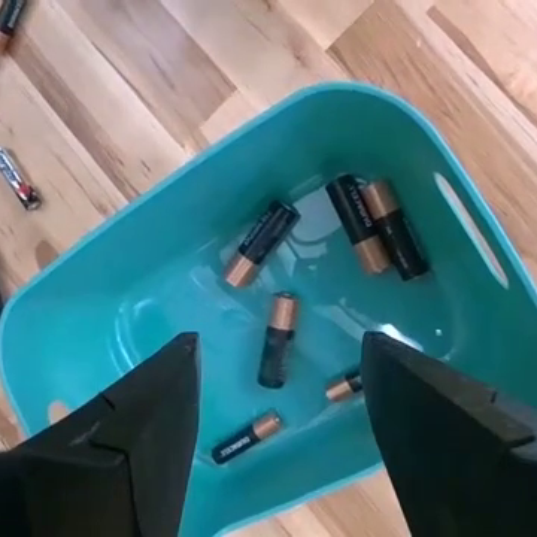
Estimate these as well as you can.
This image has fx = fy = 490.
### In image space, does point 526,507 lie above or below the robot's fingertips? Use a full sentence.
Point 526,507 appears below the robot's fingertips in the photo.

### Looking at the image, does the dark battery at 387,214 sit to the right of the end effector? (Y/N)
Y

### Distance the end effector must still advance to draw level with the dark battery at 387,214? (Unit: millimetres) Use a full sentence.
Measured along the approach axis, the fingertips are short of the dark battery at 387,214 by 124 mm.

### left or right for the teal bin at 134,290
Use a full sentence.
To line up with the teal bin at 134,290, the gripper must shift left.

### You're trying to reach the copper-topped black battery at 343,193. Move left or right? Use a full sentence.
The lateral correction needed for the copper-topped black battery at 343,193 is to the right.

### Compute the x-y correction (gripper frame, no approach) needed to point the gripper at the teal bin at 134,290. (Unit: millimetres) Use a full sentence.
The in-plane displacement from the gripper axis to the teal bin at 134,290 amounts to 71 mm to the left and 52 mm down.

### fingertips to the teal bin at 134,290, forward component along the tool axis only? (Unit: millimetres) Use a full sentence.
The approach depth from the fingertips to the teal bin at 134,290 is about 158 mm.

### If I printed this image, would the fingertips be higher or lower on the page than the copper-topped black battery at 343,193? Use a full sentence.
The fingertips are lower in the image.

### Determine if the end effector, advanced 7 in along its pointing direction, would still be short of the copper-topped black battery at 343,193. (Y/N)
N

